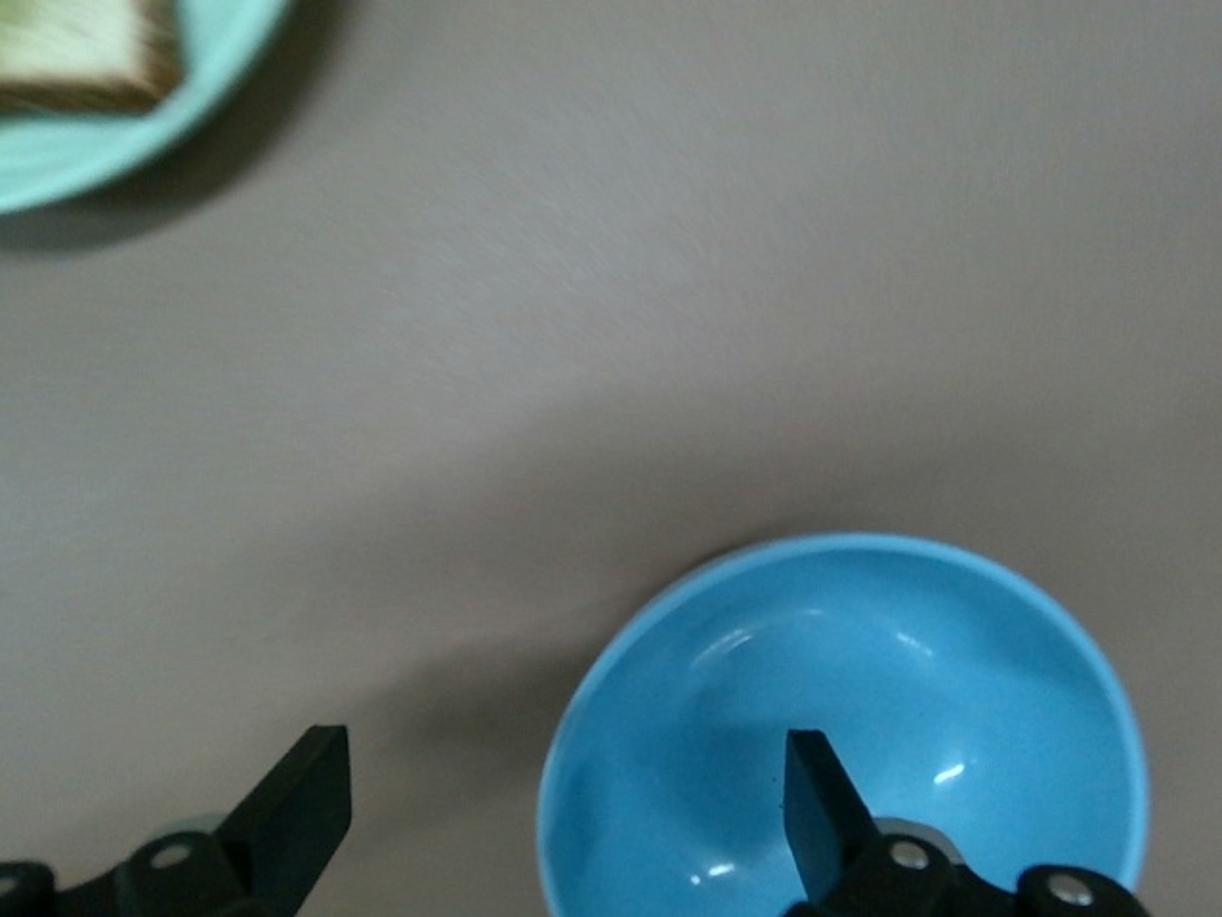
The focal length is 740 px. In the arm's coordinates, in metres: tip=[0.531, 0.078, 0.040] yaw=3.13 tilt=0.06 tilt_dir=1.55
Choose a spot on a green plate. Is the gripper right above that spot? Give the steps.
Green plate: at (58, 157)
Where the gripper would land: (570, 746)
Gap right in the picture ≈ -0.122 m
Gap up in the picture ≈ 0.136 m
Picture right, in the arm's axes = (cos(yaw), sin(yaw)) = (cos(3.13), sin(3.13)) = (-1.000, 0.012)
Picture up, in the arm's axes = (-sin(yaw), cos(yaw)) = (-0.012, -1.000)
Move = gap right × picture right + gap up × picture up = -0.122 × (-1.000, 0.012) + 0.136 × (-0.012, -1.000) = (0.120, -0.137) m
Target = tip + move = (0.531, 0.078) + (0.120, -0.137) = (0.651, -0.059) m
Length of the move = √(0.120² + (-0.137)²) = 0.182 m
Lined up (within 0.02 m)? 0.182 ≥ 0.02, so no
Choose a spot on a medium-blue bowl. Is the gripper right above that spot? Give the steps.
Medium-blue bowl: at (978, 721)
Where the gripper would land: (570, 746)
Gap right in the picture ≈ 0.104 m
Gap up in the picture ≈ -0.011 m (measured parallel to the ground, though from here the point appears above the landing spot)
Picture right, in the arm's axes = (cos(yaw), sin(yaw)) = (cos(3.13), sin(3.13)) = (-1.000, 0.012)
Picture up, in the arm's axes = (-sin(yaw), cos(yaw)) = (-0.012, -1.000)
Move = gap right × picture right + gap up × picture up = 0.104 × (-1.000, 0.012) + (-0.011) × (-0.012, -1.000) = (-0.104, 0.012) m
Target = tip + move = (0.531, 0.078) + (-0.104, 0.012) = (0.427, 0.090) m
Length of the move = √((-0.104)² + 0.012²) = 0.105 m
Lined up (within 0.02 m)? 0.105 ≥ 0.02, so no
